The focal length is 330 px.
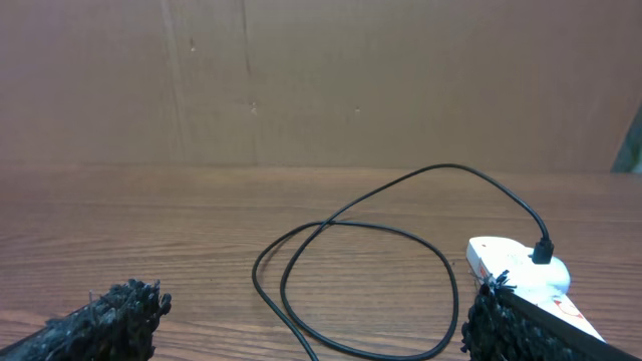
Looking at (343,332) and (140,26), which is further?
(140,26)

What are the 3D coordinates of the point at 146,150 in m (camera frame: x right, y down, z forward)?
(-0.347, -0.057, 0.658)

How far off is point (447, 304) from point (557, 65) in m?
0.454

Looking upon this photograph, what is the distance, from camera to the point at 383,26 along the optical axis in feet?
1.738

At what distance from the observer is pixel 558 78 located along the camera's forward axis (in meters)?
0.536

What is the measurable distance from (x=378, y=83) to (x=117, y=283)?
480 millimetres

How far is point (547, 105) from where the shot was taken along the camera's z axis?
555mm

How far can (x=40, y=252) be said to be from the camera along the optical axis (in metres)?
0.412

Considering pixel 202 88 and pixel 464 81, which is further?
pixel 202 88

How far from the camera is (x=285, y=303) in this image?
327 mm

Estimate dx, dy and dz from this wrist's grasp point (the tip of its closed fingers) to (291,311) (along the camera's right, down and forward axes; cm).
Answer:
(-2.6, 9.5, 22.4)

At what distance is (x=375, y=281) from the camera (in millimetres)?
358

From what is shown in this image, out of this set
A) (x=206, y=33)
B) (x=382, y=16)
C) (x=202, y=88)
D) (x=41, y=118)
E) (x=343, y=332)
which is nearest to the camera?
(x=343, y=332)

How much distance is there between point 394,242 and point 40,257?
0.446m

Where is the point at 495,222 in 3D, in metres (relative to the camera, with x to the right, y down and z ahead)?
(0.248, 0.061, 0.454)

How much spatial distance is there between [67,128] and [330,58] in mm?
547

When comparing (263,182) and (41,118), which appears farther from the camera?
(41,118)

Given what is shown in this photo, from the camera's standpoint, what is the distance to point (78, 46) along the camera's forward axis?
1.921ft

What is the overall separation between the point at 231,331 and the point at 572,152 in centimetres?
64.0

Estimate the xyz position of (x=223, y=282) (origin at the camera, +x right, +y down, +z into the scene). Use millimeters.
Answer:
(-105, 115, 360)

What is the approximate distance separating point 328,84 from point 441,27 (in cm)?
20.4

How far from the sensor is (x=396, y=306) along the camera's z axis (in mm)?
325

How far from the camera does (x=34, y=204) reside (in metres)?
0.527

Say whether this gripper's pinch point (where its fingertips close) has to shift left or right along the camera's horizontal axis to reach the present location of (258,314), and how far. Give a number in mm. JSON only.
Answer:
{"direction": "left", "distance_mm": 58}

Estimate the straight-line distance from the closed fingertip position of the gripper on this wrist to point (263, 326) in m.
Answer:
0.241

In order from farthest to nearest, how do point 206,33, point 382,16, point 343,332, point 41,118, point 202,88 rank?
point 41,118
point 202,88
point 206,33
point 382,16
point 343,332

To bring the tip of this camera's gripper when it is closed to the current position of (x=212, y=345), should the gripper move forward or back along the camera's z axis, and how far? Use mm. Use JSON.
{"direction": "forward", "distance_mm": 194}
